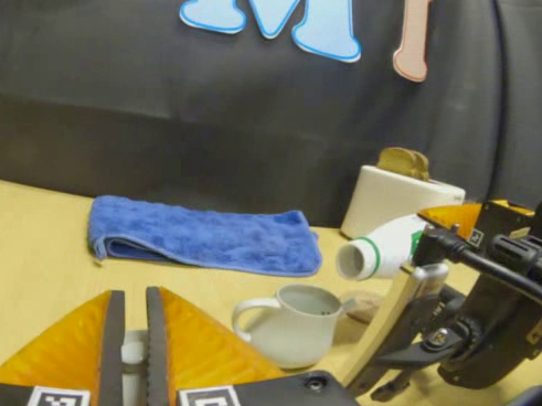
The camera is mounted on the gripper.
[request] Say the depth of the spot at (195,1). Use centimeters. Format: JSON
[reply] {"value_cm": 56.5}
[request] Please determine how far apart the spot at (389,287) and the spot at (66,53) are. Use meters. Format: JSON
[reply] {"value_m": 0.727}
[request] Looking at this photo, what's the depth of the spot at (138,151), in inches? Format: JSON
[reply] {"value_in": 24.6}
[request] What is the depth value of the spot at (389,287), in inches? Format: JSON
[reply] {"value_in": 22.0}
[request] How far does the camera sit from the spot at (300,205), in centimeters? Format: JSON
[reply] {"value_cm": 80.6}
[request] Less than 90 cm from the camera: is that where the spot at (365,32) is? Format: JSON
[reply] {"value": true}
